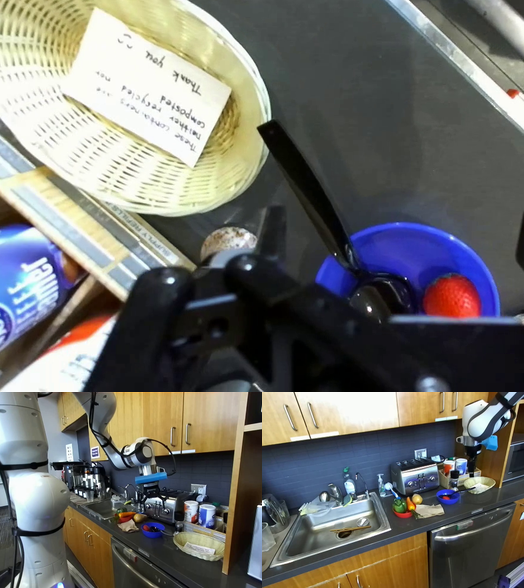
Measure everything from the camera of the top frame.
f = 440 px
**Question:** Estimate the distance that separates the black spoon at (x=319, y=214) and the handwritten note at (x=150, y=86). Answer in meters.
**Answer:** 0.176

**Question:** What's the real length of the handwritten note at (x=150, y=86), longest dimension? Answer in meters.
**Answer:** 0.124

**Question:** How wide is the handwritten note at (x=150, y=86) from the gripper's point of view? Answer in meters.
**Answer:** 0.075

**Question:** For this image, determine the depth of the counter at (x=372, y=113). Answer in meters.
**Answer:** 0.348

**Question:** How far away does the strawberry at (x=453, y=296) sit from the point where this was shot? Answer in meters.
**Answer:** 0.337

